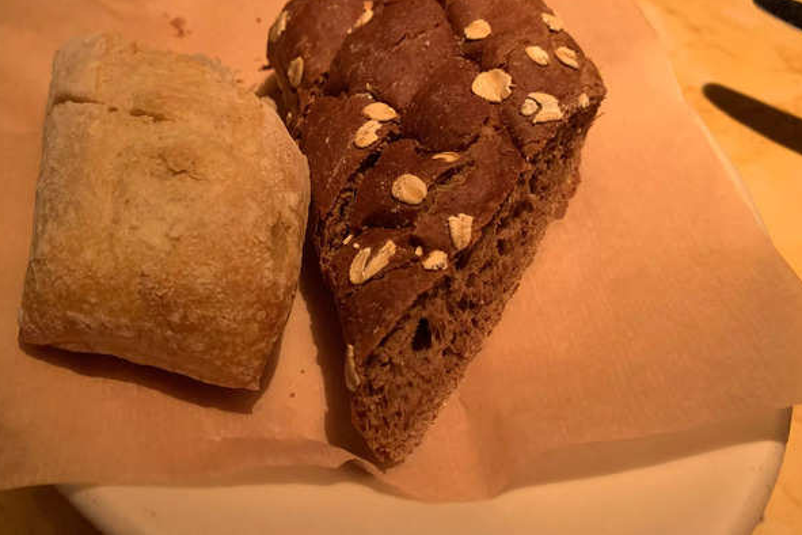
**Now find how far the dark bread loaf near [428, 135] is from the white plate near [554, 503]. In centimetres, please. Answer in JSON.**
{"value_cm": 10.4}

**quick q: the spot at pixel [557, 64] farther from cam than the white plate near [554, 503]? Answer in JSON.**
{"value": true}

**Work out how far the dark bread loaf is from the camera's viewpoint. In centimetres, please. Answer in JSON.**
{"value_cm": 33.4}

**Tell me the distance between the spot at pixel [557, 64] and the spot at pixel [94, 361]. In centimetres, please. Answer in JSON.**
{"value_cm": 15.7}

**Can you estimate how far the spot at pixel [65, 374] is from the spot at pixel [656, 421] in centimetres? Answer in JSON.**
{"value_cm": 15.6}

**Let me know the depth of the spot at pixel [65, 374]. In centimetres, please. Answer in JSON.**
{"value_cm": 31.7}

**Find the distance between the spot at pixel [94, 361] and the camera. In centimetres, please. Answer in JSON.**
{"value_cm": 32.3}

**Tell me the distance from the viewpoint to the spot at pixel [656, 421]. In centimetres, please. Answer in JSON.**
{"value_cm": 30.9}

